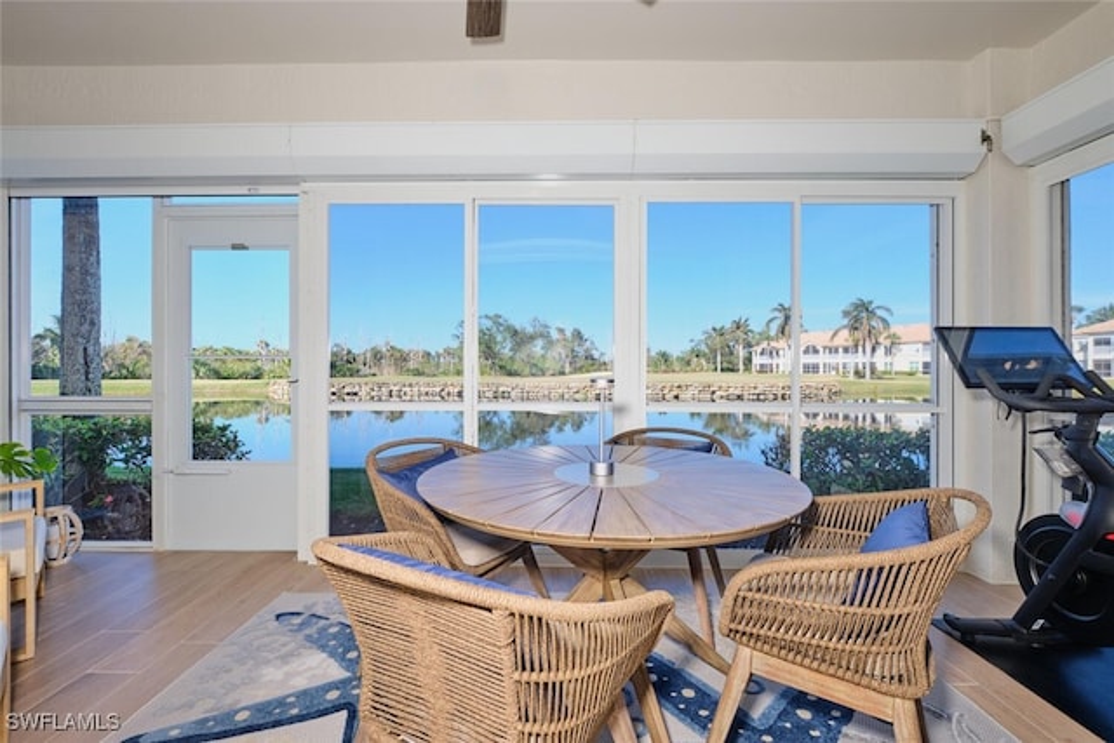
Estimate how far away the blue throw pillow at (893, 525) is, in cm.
143.9
